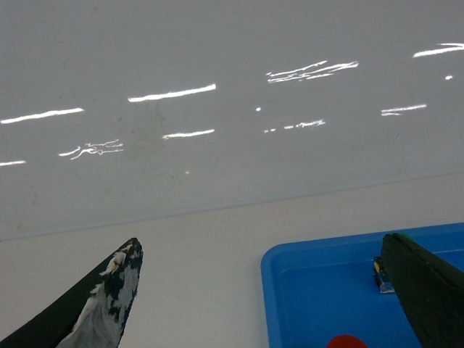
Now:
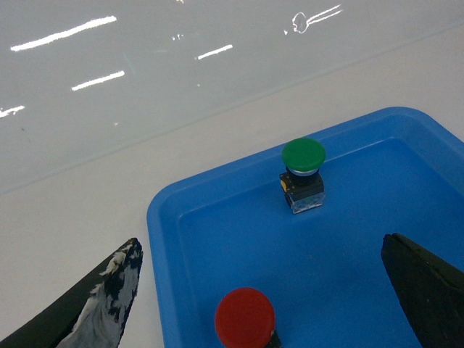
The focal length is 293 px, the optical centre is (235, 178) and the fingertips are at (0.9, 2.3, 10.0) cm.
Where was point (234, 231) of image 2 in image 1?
[327, 294]
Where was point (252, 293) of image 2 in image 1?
[354, 339]
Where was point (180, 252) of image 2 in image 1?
[282, 300]
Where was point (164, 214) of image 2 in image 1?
[274, 266]
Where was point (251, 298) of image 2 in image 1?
[354, 342]
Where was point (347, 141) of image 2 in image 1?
[435, 242]
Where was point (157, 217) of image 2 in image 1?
[270, 267]
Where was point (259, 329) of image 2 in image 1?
out of view
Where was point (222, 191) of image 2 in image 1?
[320, 259]
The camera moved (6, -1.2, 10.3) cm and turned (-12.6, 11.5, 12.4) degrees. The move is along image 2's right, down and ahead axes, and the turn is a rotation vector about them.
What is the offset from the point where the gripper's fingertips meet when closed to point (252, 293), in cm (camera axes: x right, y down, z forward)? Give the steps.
In image 1: (354, 339)
Lens distortion: small
Corrected for the turn = (354, 339) rotated by (12.6, -11.5, -12.4) degrees = (304, 238)
Disparity in y = 238 - 293 = -55 px
Pixels from centre = 238 - 178 = 60 px
Depth = (focal length · move down - pixels from centre · move ahead) / disparity = (293 · (-1.2) - 60 · 10.3) / (-55) = (-351.6 - 618) / (-55) = -969.6 / (-55) = 17.6 cm
Right of the camera = (x - centre x) · depth / focal length = (252 - 235) · 17.6 / 293 = 1.0 cm
Down from the camera = (y - centre y) · depth / focal length = (293 - 178) · 17.6 / 293 = 6.9 cm
From the fingertips = (right, down, depth) - fingertips = (1.0, 6.9, 17.6) - (0.9, 2.3, 10.0) = (0.1, 4.6, 7.6) cm
Would the fingertips close on that exact spot? no
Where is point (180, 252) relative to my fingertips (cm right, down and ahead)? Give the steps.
In image 1: (282, 300)
Lens distortion: small
Corrected for the turn = (282, 300) rotated by (12.6, -11.5, -12.4) degrees = (238, 223)
Disparity in x = 238 - 180 = 58 px
Pixels from centre = 238 - 235 = 3 px
Depth = (focal length · move right - pixels from centre · move ahead) / disparity = (293 · 6 - 3 · 10.3) / 58 = (1758 - 30.9) / 58 = 1727.1 / 58 = 29.8 cm
Right of the camera ≈ -5.6 cm
Down from the camera ≈ 7.7 cm
From the fingertips = (right, down, depth) - fingertips = (-5.6, 7.7, 29.8) - (0.9, 2.3, 10.0) = (-6.5, 5.4, 19.8) cm
Would the fingertips close on that exact spot? no
